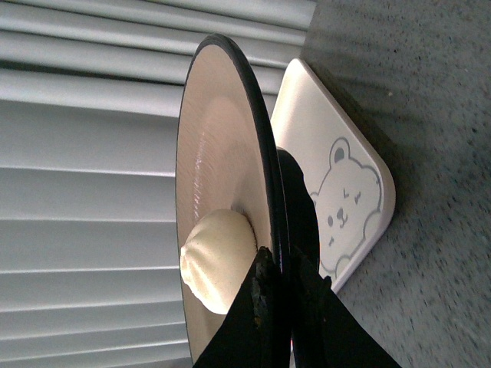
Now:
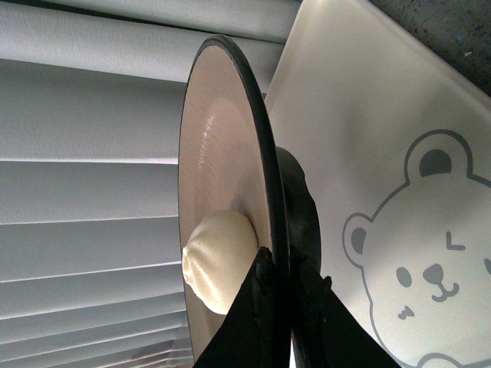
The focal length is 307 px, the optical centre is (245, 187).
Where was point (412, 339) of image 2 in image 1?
[333, 254]
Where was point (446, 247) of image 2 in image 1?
[344, 197]
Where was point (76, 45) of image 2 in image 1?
[149, 99]
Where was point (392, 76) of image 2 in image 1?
[324, 112]
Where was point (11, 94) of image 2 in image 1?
[105, 129]
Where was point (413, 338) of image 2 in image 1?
[334, 253]
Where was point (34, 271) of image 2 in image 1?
[97, 263]
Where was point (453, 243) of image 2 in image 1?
[346, 194]
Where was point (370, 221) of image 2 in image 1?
[318, 195]
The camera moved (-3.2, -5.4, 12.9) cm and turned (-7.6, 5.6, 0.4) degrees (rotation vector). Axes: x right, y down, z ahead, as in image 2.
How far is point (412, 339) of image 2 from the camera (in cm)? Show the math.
Same point in image 1: (333, 254)
Lens distortion: small
Without the rotation = (333, 254) rotated by (7.6, -5.6, -0.4) degrees = (300, 211)
Shift in y = 211 - 339 = -128 px
Pixels from centre = 211 - 187 = 24 px
Depth = (focal length · move down - pixels from centre · move ahead) / shift = (307 · (-5.4) - 24 · 12.9) / (-128) = (-1657.8 - 309.6) / (-128) = -1967.4 / (-128) = 15.4 cm
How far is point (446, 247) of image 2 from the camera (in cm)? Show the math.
Same point in image 1: (344, 197)
Lens distortion: small
Without the rotation = (344, 197) rotated by (7.6, -5.6, -0.4) degrees = (312, 156)
Shift in x = 312 - 446 = -134 px
Pixels from centre = 312 - 245 = 67 px
Depth = (focal length · move right - pixels from centre · move ahead) / shift = (307 · (-3.2) - 67 · 12.9) / (-134) = (-982.4 - 864.3) / (-134) = -1846.7 / (-134) = 13.8 cm
